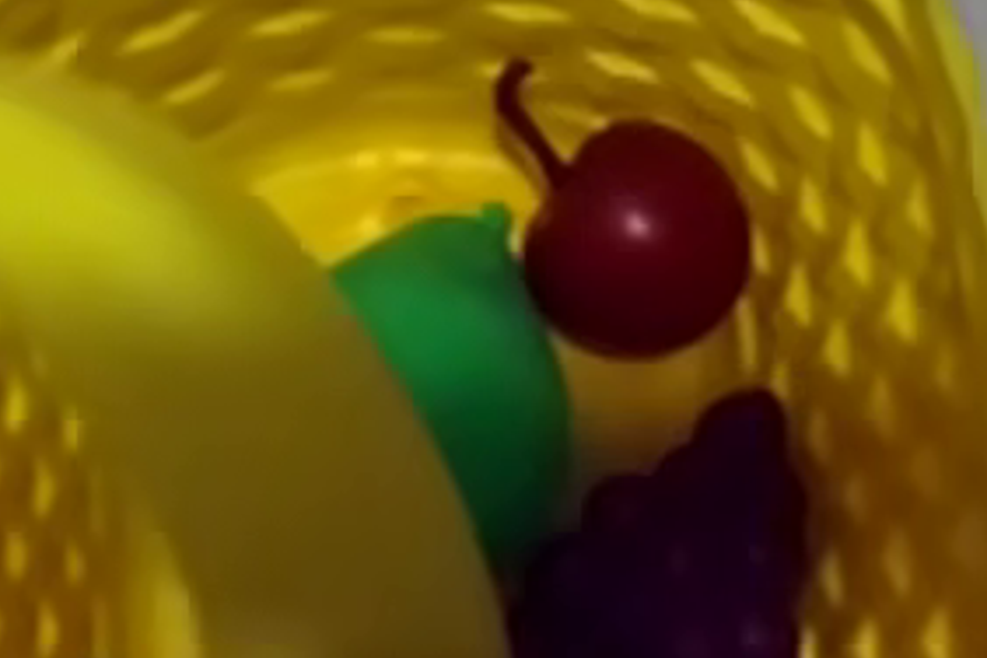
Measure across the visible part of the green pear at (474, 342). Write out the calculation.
Actual size ≈ 5.7 cm
Endpoints: (408, 226), (562, 497)
Apparent size = √((562 - 408)² + (497 - 226)²) = 312 px
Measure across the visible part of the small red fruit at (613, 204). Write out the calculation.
Actual size ≈ 4.0 cm
Endpoints: (534, 218), (734, 185)
Apparent size = √((734 - 534)² + (218 - 185)²) = 203 px
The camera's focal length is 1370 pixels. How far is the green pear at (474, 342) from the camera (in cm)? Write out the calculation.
Depth = focal length × actual size / apparent size = 1370 × 5.7 / 312 = 25.0 cm
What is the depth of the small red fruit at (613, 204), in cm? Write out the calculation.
Depth = focal length × actual size / apparent size = 1370 × 4.0 / 203 = 27.0 cm
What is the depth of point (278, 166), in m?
0.295
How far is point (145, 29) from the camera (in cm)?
24.2
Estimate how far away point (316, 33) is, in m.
0.261
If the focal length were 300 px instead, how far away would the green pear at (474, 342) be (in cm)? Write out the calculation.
Depth = focal length × actual size / apparent size = 300 × 5.7 / 312 = 5.5 cm
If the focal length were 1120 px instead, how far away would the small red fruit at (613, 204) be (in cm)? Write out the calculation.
Depth = focal length × actual size / apparent size = 1120 × 4.0 / 203 = 22.1 cm
